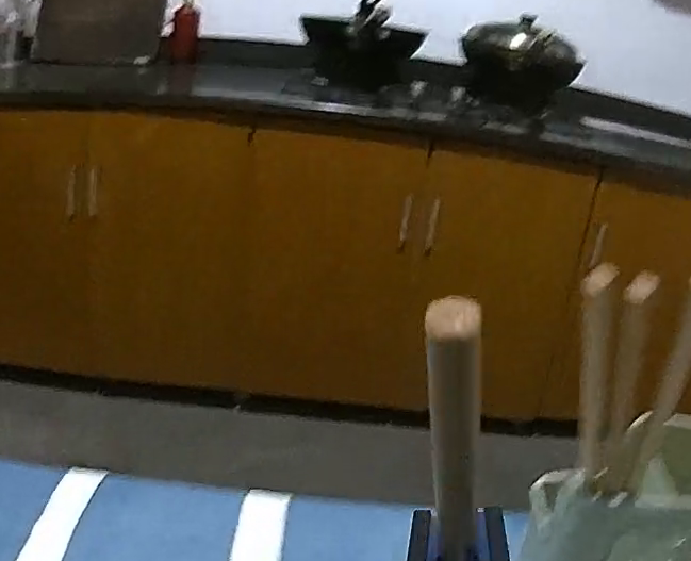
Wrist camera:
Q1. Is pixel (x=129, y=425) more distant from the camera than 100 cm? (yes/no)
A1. Yes.

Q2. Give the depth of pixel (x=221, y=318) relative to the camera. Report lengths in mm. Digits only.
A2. 1556

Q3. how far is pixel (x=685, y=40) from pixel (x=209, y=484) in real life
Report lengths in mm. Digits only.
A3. 1869

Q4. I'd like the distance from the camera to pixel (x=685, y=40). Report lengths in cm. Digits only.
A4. 179

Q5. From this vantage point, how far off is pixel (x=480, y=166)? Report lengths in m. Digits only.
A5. 1.40

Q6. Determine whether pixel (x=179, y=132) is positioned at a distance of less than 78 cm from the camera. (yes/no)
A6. No.

